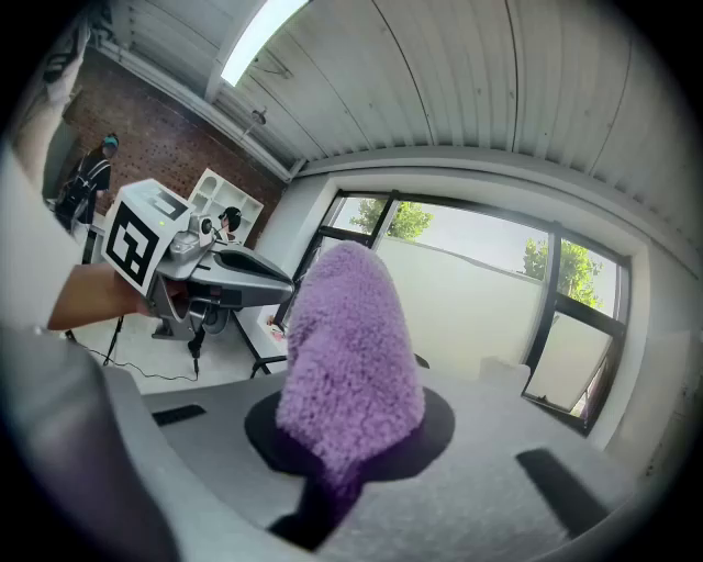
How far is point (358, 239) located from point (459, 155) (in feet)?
4.33

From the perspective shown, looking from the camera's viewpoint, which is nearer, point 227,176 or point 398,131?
point 398,131

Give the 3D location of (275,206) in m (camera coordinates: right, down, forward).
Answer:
(-1.474, -1.311, 2.841)

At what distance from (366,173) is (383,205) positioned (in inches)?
17.74

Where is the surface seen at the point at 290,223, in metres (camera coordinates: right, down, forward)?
(-0.932, -0.787, 2.327)

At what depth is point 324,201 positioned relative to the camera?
227.6 centimetres

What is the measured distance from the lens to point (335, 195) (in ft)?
7.84

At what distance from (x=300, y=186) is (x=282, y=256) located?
4.500 ft

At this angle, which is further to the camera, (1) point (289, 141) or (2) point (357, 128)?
(1) point (289, 141)

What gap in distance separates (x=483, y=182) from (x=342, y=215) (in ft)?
5.98

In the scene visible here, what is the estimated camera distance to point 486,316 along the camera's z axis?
1083 millimetres

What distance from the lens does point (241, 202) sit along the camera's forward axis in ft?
7.04

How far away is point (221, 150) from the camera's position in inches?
69.82

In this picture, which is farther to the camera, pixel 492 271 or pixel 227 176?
pixel 227 176

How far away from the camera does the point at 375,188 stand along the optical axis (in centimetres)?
197.7

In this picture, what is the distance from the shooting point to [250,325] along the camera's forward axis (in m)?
2.06

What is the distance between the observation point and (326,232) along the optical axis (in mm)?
2219
